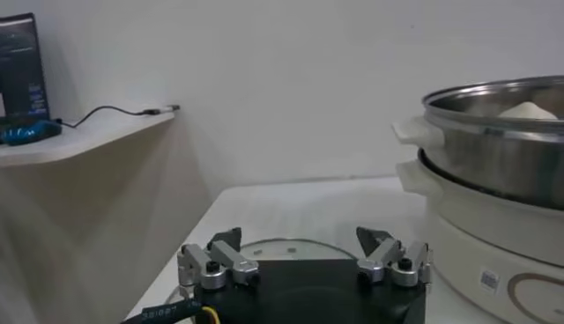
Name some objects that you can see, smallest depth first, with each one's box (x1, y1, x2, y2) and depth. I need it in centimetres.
white electric steamer pot: [393, 77, 564, 324], 26.1 cm
blue computer mouse: [1, 121, 62, 146], 49.4 cm
white wall shelf: [0, 110, 174, 167], 56.4 cm

